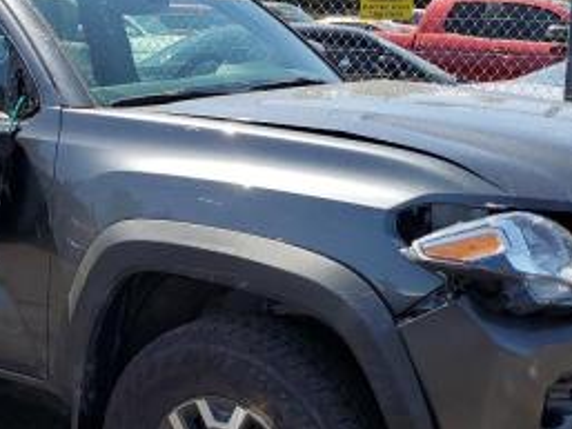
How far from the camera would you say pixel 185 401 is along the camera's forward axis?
319cm

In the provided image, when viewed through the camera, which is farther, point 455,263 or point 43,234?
point 43,234

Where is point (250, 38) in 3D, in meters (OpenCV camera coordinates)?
(-0.14, -0.66, 4.44)

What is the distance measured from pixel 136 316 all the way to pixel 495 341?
1143 mm

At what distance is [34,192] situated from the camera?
3.50m

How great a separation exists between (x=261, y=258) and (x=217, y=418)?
48 centimetres

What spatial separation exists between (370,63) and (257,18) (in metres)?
6.30

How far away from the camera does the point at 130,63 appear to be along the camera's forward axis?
3.84 meters

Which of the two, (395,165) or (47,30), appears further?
(47,30)

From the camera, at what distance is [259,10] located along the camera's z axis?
4776mm

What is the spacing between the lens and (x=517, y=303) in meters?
2.84

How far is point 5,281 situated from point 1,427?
53.3 inches

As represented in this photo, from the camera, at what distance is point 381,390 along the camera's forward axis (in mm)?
2905

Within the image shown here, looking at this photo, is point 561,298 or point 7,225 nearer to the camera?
point 561,298

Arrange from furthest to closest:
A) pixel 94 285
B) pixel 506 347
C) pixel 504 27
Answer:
pixel 504 27 → pixel 94 285 → pixel 506 347

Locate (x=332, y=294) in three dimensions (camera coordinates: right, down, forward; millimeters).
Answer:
(113, 198, 2918)

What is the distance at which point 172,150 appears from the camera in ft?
10.8

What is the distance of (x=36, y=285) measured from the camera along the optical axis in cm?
351

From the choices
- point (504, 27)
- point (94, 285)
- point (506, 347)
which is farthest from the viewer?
point (504, 27)

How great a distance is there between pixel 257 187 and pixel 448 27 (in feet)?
38.6

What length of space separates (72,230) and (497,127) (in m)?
1.24

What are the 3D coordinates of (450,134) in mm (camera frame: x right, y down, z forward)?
(436, -213, 3254)

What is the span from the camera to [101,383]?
348 centimetres
